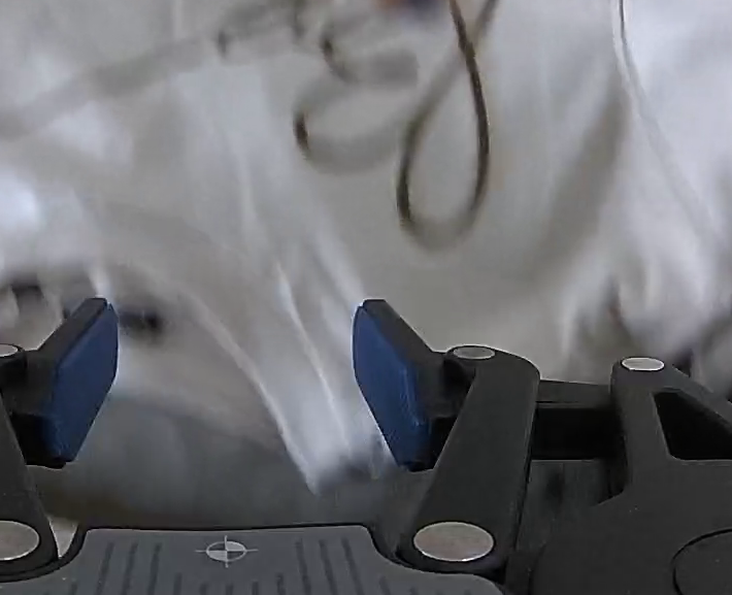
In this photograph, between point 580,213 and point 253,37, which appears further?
point 253,37

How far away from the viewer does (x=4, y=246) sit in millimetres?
284

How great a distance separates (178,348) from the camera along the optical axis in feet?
0.852

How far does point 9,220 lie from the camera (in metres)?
0.291

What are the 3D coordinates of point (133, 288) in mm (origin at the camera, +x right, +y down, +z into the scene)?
(-83, -2, 268)

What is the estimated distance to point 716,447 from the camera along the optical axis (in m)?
0.082

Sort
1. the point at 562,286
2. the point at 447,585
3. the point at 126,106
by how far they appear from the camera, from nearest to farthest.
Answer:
the point at 447,585, the point at 562,286, the point at 126,106

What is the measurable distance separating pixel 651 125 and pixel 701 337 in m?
0.076

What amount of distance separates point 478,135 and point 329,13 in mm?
97

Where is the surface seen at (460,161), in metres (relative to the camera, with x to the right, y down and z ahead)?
(0.034, -0.047, 0.267)

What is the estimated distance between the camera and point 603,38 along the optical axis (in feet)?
0.904

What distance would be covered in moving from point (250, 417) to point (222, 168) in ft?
0.313

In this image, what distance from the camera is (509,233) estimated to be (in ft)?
0.817

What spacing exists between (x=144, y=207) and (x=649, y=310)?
184 mm

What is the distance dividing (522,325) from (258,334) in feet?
0.284

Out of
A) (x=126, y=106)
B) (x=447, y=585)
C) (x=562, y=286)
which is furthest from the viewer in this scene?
(x=126, y=106)

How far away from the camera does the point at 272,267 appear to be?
0.264 metres

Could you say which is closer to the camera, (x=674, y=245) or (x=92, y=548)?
(x=92, y=548)

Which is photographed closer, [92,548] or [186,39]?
[92,548]

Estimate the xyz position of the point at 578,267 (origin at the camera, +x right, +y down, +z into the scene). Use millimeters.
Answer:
(68, -8, 238)

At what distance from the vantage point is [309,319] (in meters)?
0.254

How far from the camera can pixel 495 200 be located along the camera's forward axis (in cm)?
25.7

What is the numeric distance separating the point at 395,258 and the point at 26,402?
17.6 centimetres
